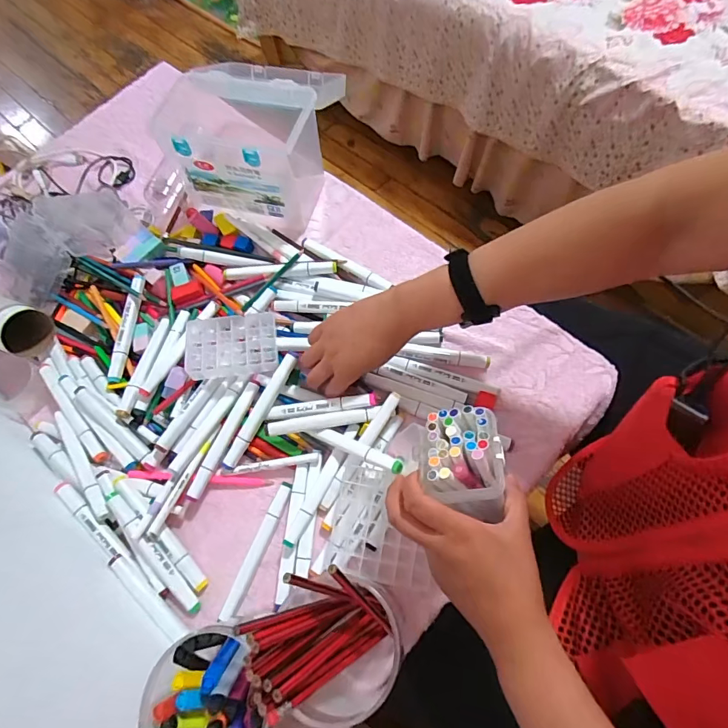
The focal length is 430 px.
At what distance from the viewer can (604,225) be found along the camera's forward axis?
33.7 centimetres

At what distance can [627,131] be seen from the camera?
0.802 meters

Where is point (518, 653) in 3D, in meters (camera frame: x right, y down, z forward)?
(0.110, 0.206, 0.306)

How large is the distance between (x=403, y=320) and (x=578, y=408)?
0.243 meters

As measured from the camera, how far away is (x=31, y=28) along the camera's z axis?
1.691 metres

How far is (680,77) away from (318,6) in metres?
0.877

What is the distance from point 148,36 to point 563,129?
5.313ft

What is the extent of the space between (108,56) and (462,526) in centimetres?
207.8

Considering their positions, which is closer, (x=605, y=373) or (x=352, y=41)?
(x=605, y=373)

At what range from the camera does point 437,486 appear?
36.7 cm

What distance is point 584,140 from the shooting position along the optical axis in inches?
34.10

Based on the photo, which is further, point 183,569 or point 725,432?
point 183,569

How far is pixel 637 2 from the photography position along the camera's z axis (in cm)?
85.6

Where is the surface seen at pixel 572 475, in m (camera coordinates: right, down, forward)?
(0.244, 0.130, 0.505)

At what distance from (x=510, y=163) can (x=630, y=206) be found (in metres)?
0.834

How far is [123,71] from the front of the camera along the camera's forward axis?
157.3 cm

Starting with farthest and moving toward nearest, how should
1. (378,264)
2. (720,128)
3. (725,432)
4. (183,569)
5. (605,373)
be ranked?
(720,128), (378,264), (605,373), (183,569), (725,432)

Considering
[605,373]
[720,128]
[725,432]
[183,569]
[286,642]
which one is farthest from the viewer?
[720,128]

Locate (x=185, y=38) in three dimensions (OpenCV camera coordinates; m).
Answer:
(-0.679, -1.239, 1.640)

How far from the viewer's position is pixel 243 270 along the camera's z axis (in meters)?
0.591

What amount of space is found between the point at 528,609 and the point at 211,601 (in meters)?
0.326

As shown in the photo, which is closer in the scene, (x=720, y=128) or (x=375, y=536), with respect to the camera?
(x=375, y=536)

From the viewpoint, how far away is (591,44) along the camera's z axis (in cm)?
83.1
